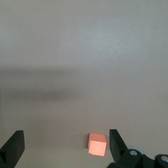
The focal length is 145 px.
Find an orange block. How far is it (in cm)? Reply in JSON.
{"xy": [97, 144], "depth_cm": 55.5}
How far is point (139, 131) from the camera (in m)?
0.602
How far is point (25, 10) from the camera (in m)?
0.531
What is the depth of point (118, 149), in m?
0.116
